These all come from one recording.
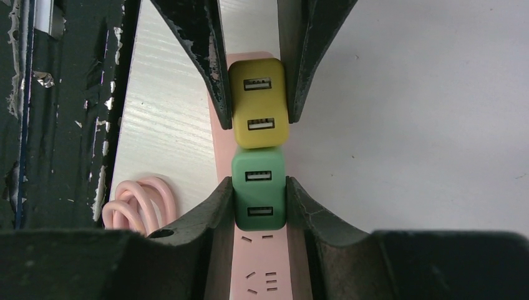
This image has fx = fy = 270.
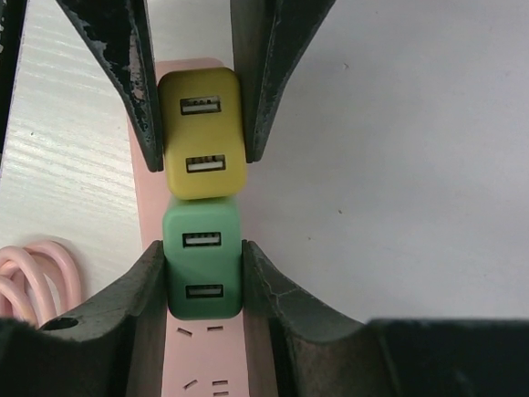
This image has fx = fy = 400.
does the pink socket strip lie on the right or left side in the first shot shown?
left

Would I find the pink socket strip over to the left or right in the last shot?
left

